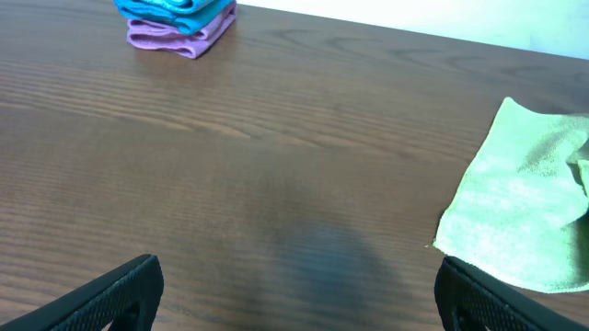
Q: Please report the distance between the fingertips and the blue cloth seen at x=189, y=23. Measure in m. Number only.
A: 0.376
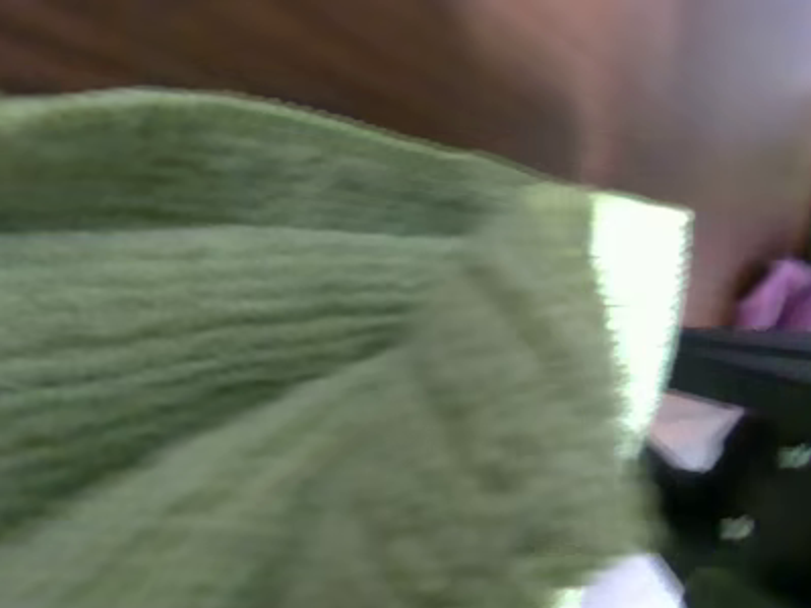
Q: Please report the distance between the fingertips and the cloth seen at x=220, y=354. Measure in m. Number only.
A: 0.042
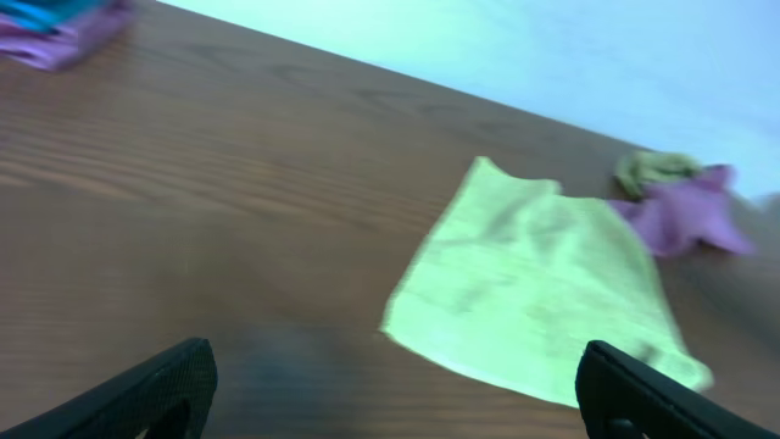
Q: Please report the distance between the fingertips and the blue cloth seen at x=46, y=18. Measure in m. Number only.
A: 0.405
